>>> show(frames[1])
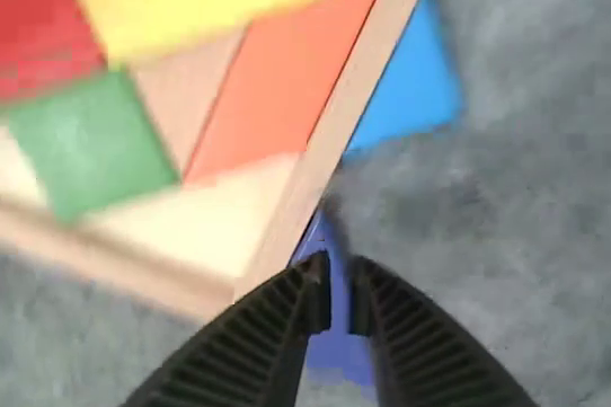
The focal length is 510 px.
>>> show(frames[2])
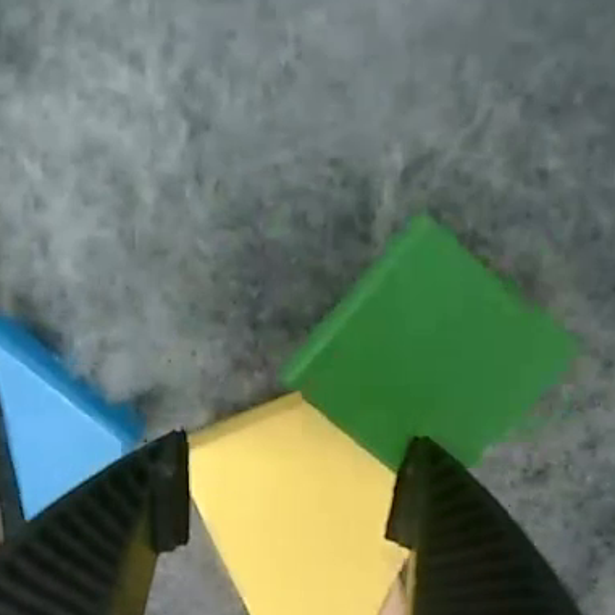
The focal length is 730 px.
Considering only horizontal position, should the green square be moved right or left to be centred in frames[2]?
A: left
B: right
A: left

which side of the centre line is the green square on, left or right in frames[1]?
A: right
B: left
B: left

